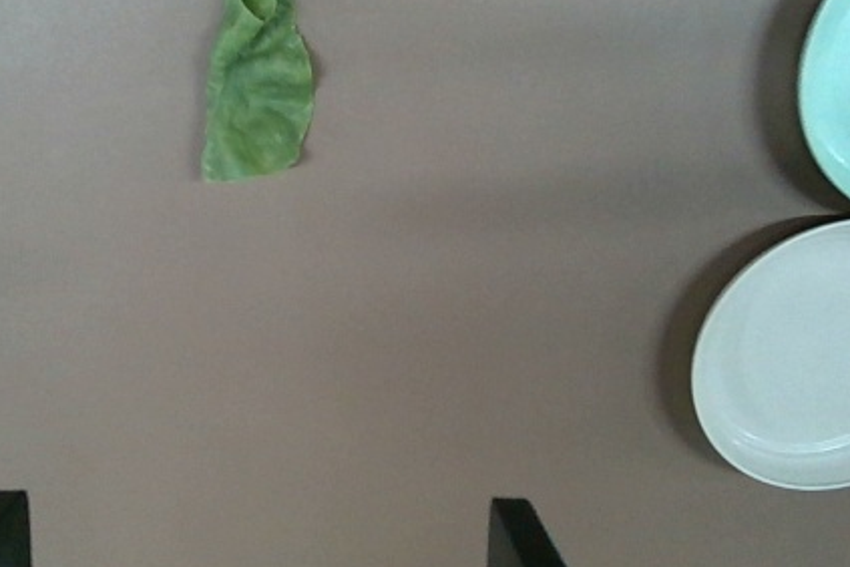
To bring the jaws onto the green wrinkly lettuce leaf at <260, 67> vertically in the wrist view, the gripper should travel 13.9 centimeters up.
The lateral offset of the green wrinkly lettuce leaf at <260, 67> from the gripper fingertips is 2.0 centimeters left.
Measured along the approach axis, the fingertips are short of the green wrinkly lettuce leaf at <260, 67> by 31.5 centimeters.
